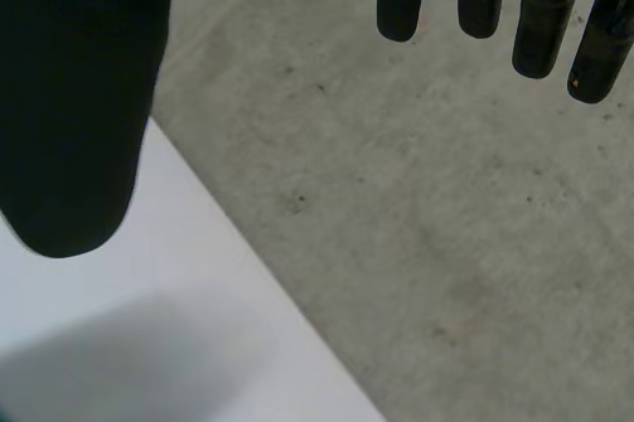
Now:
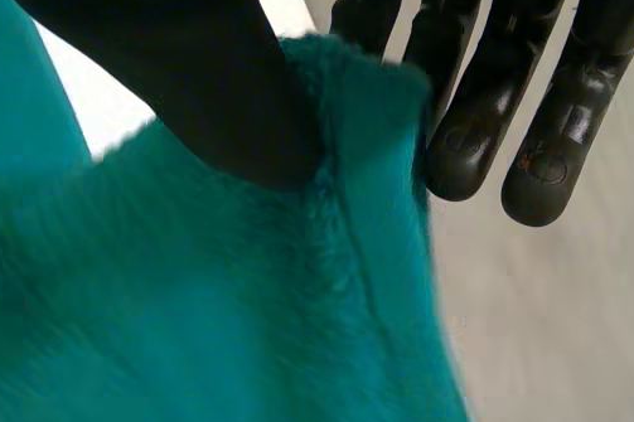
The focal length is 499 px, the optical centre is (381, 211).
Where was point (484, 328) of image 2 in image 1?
[446, 419]
